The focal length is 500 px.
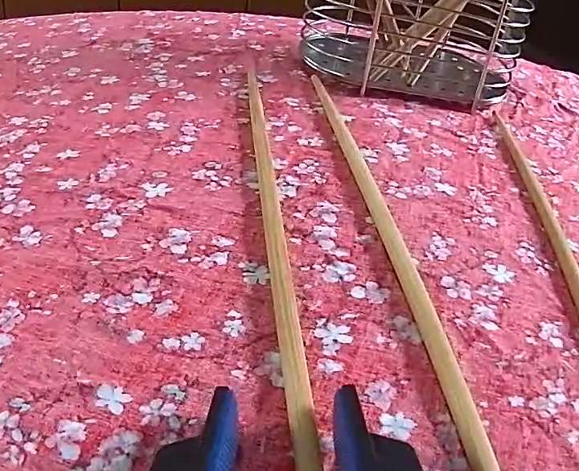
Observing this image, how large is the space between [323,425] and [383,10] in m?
0.242

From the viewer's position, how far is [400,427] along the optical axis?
0.426 feet

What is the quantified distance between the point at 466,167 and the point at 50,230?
0.196 meters

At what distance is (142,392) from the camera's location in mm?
129

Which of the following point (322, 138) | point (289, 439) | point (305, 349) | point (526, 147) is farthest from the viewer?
point (526, 147)

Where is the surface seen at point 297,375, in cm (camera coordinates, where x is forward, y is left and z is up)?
(13.4, -0.2, -3.9)

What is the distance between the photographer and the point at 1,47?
12.60 inches

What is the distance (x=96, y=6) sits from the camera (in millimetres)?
1275

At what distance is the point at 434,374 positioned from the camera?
145 millimetres

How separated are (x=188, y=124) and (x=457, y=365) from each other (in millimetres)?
172

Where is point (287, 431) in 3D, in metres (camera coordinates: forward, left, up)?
(0.126, 0.001, -0.052)

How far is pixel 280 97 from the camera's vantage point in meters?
0.277

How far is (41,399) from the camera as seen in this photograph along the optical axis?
121 mm

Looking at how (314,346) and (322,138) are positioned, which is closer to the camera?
(314,346)

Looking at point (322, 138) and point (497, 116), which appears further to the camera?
point (497, 116)

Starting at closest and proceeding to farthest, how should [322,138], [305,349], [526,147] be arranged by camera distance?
[305,349]
[322,138]
[526,147]

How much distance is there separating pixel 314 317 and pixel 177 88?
177 mm

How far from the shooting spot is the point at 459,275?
0.595 ft

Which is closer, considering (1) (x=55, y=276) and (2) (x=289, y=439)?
(2) (x=289, y=439)

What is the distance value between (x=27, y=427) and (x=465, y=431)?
0.122m

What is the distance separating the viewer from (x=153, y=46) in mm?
323

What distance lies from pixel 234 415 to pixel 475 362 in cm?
8.3

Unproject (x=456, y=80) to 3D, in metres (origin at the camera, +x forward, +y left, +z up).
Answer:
(0.306, -0.110, 0.104)
